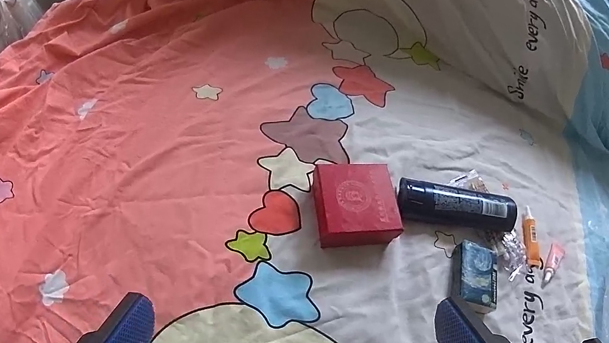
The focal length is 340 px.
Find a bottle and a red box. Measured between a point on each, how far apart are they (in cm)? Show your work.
Bottle: pixel (423, 201), depth ≈ 31.3 cm
Red box: pixel (355, 198), depth ≈ 29.3 cm
Offset across the image ≈ 7.1 cm
Depth offset = 31.3 - 29.3 = 2.0 cm
Straight-line distance = √(offset across the image² + depth offset²) = √(7.1² + 2.0²) = 7.4 cm
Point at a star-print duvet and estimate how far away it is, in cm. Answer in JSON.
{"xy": [330, 0], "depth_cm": 46.3}
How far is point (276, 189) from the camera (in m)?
0.324
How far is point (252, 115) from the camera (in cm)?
36.6
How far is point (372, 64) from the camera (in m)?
0.452
